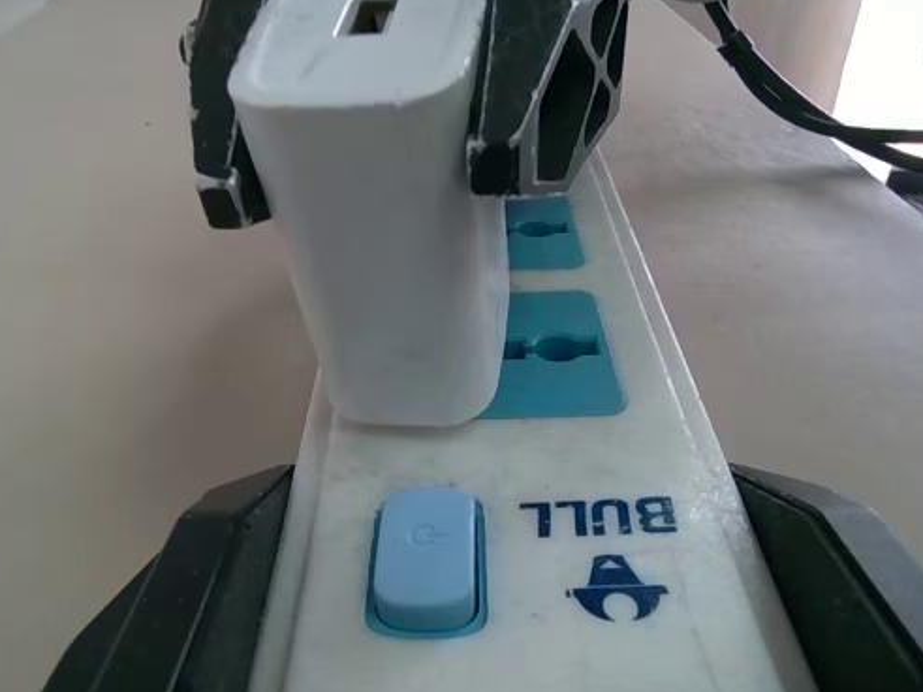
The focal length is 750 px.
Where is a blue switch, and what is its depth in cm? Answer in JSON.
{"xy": [425, 563], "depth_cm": 8.0}
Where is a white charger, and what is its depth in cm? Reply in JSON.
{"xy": [386, 226], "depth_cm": 7.4}
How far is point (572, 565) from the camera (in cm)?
8.3
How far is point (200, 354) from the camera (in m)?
0.165
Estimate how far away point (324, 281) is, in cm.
7.9
